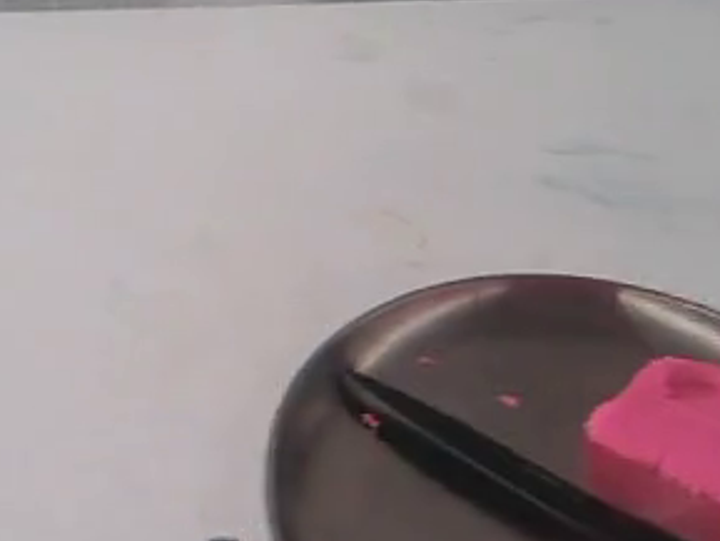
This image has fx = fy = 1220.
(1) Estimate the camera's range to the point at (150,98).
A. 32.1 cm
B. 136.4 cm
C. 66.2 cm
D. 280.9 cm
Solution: C.
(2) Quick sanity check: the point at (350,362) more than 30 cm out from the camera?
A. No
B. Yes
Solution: B.
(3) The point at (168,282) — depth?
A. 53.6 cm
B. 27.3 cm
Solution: A.
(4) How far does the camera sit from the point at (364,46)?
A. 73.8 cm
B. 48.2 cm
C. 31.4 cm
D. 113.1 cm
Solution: A.
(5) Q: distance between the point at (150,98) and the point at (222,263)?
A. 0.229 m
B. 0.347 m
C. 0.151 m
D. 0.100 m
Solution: C.
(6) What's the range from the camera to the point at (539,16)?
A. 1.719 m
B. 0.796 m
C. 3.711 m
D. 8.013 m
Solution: B.
